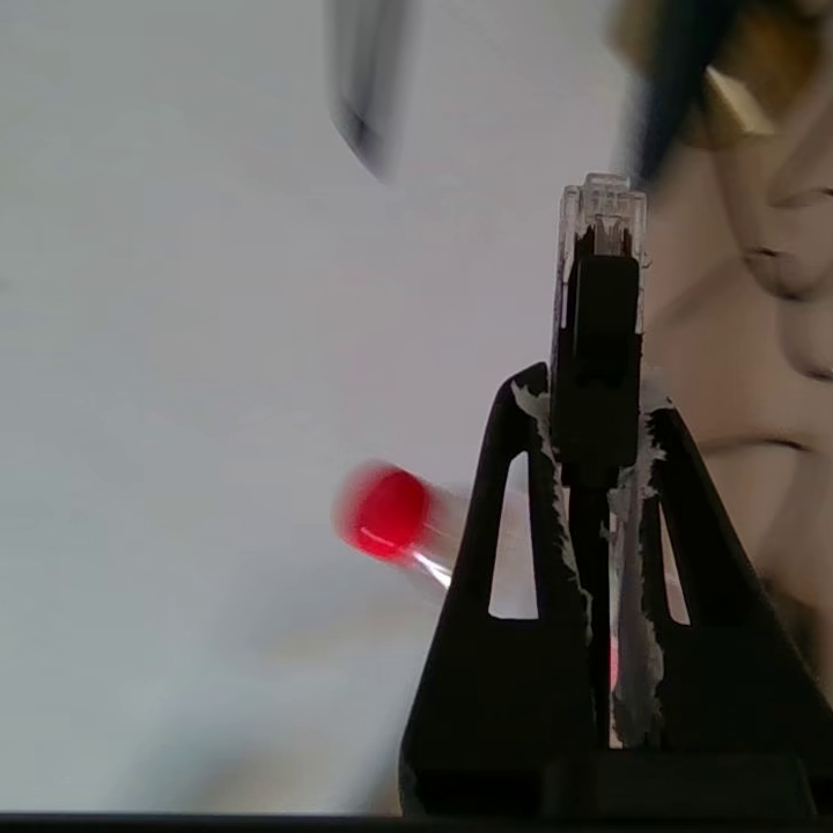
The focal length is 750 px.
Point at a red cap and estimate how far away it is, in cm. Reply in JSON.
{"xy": [389, 499], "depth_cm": 26.0}
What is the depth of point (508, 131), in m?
0.501
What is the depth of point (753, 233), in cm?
49.0
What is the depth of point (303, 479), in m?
0.436
